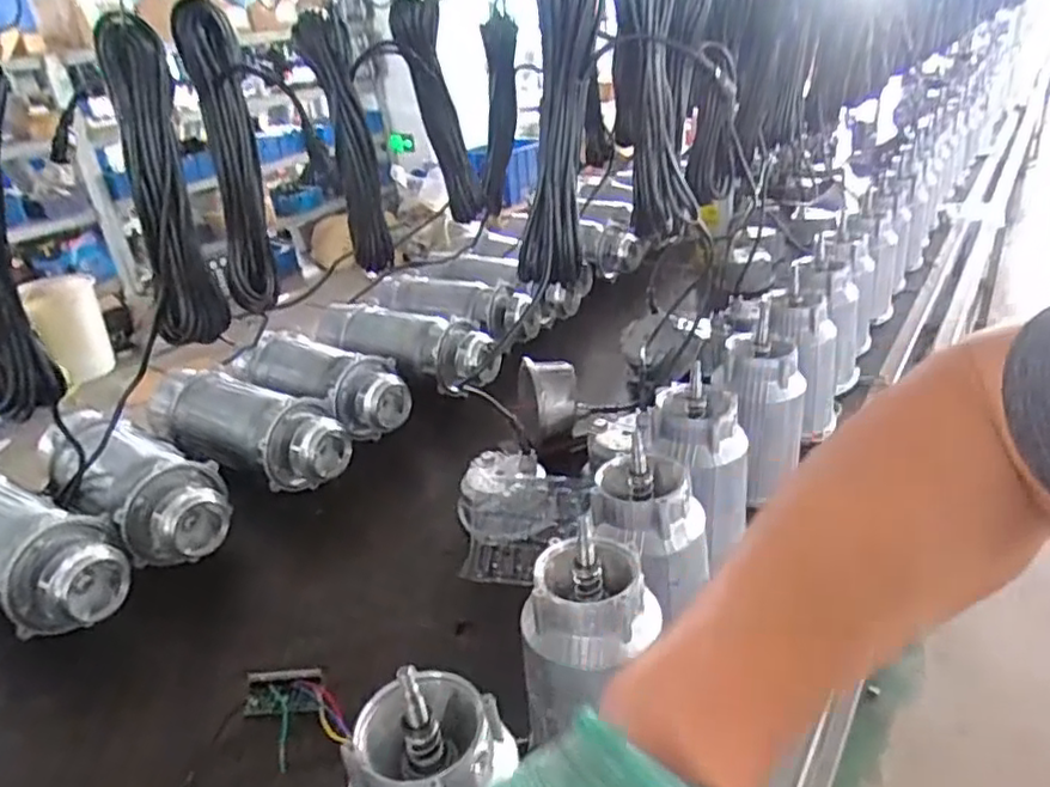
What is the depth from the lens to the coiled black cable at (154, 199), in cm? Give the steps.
Edge pixels: (125, 10), (199, 343)
True size parallel to the image plane ≈ 39.6 cm
Apparent size = √((199 - 125)² + (343 - 10)²) = 341 px
Focal length ≈ 740 px
Depth = focal length × true size / apparent size = 740 × 39.6 / 341 = 85.9 cm
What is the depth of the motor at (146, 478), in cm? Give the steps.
Edge pixels: (67, 414), (214, 552)
True size parallel to the image plane ≈ 29.1 cm
Apparent size = √((214 - 67)² + (552 - 414)²) = 202 px
Depth = focal length × true size / apparent size = 740 × 29.1 / 202 = 106.6 cm
